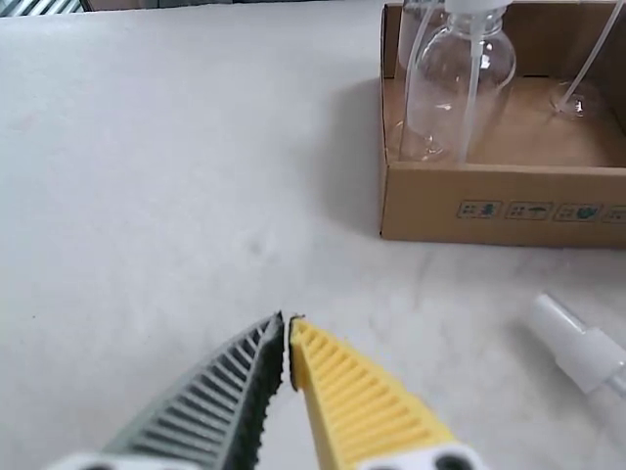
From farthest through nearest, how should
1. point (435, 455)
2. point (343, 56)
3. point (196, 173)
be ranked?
point (343, 56) > point (196, 173) > point (435, 455)

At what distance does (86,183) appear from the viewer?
0.970 feet

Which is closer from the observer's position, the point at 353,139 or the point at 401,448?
the point at 401,448

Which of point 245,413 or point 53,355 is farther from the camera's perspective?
point 53,355

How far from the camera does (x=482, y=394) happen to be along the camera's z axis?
20.2 centimetres

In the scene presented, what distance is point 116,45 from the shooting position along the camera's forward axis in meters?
0.397

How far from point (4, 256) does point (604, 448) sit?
12.84 inches

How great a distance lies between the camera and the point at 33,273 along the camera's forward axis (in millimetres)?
254

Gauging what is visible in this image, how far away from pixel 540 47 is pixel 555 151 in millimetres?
89

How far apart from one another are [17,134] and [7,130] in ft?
0.036

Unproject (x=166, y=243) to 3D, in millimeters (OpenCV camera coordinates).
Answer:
(-88, 4, 262)

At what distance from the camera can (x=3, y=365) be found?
0.726 feet

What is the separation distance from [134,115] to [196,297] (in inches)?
6.86

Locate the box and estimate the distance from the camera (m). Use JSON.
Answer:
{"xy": [499, 201], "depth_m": 0.223}

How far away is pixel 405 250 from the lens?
0.252m

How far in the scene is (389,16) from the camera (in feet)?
1.072

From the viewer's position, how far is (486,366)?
0.689 feet

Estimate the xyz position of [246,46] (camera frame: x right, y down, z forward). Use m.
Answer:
(-0.059, -0.166, 0.389)
